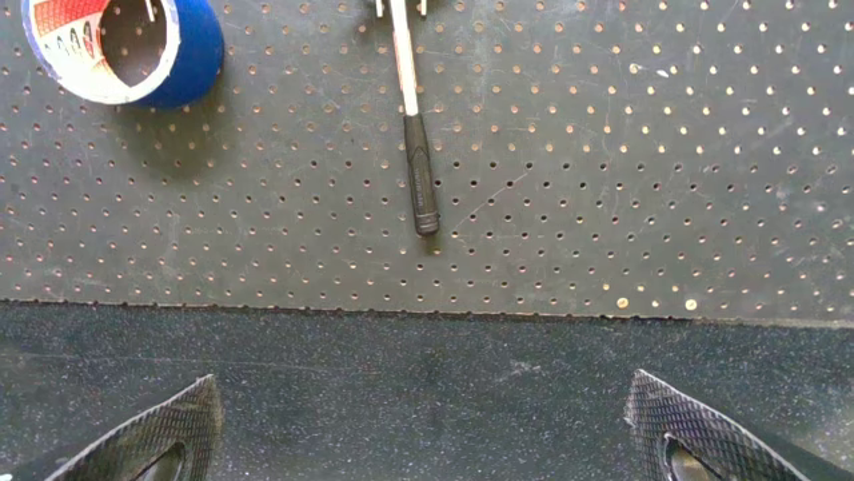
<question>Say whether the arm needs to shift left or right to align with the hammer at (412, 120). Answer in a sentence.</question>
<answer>Relative to the end effector, the hammer at (412, 120) falls on the left.</answer>
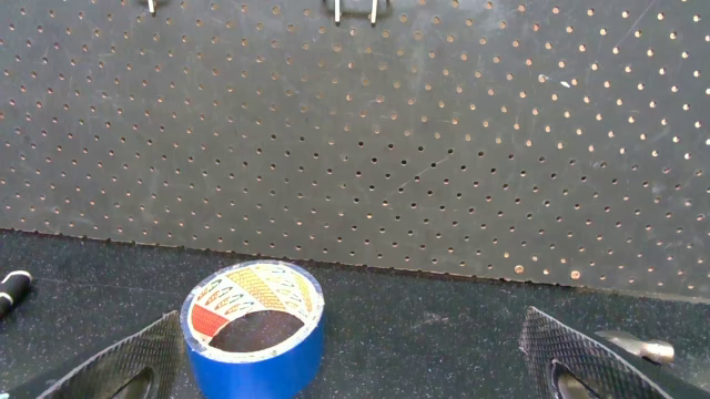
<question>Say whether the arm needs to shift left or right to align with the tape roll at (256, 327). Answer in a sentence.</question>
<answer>Relative to the end effector, the tape roll at (256, 327) falls on the left.</answer>
